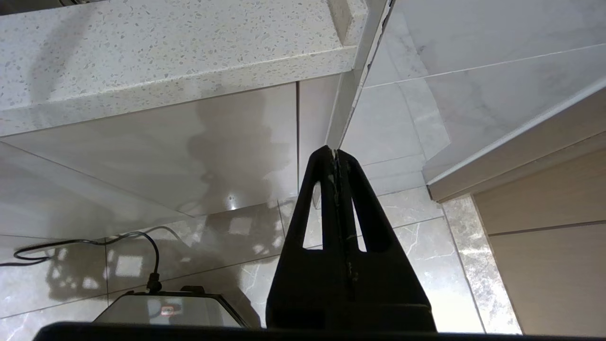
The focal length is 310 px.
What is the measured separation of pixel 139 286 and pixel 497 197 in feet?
4.178

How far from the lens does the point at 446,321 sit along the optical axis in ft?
3.354

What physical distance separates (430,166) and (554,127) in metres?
0.301

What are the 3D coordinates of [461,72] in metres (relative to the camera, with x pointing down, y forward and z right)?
(-0.127, 0.378, 0.197)

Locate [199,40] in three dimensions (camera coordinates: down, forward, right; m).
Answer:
(-0.120, 0.272, -0.095)

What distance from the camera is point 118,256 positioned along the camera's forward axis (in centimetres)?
109.9

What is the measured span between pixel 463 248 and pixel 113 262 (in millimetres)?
1261

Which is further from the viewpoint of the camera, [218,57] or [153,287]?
[153,287]

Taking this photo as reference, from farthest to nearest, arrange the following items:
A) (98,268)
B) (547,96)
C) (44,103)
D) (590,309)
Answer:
(98,268) > (590,309) > (547,96) > (44,103)

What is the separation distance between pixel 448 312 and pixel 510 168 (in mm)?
568

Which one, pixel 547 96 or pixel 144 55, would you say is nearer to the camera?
pixel 144 55

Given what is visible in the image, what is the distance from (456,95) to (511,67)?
0.074 m

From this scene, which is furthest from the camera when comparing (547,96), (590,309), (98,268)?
(98,268)

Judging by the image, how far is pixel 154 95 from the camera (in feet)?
0.922

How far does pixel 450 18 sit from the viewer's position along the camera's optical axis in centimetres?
27.6

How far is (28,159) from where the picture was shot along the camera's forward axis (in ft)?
1.330

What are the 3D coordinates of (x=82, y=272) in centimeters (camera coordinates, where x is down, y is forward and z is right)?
(35.3, 108.5, -80.2)

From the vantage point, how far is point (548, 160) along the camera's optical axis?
0.669 m

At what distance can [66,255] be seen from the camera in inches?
43.10

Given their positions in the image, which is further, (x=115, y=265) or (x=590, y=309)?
(x=115, y=265)

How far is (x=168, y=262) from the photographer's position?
43.06 inches

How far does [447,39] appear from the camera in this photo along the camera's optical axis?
11.97 inches

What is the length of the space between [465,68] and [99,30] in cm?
39.8
